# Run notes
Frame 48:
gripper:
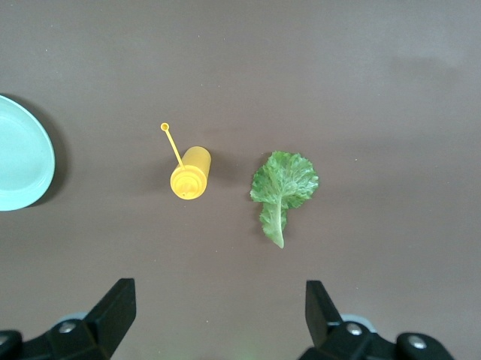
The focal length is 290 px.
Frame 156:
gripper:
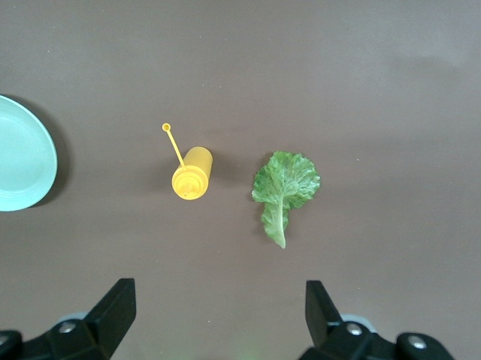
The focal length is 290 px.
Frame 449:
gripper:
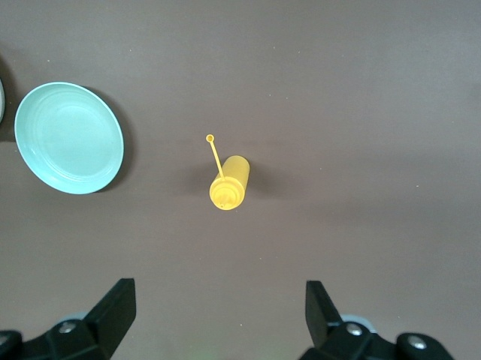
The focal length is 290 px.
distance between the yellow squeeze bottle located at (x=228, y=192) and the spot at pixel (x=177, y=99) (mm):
216
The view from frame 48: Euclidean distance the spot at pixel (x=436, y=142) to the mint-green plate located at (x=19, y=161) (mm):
739
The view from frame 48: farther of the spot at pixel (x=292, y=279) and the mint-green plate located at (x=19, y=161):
spot at pixel (x=292, y=279)
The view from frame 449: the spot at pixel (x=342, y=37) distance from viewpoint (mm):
450
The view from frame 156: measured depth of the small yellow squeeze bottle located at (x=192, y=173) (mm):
369
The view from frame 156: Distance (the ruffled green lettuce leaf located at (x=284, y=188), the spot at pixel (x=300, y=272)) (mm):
198
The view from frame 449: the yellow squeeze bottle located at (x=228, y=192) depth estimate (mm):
379
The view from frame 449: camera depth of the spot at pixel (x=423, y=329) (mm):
593
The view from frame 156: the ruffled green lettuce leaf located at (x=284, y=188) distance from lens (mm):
513
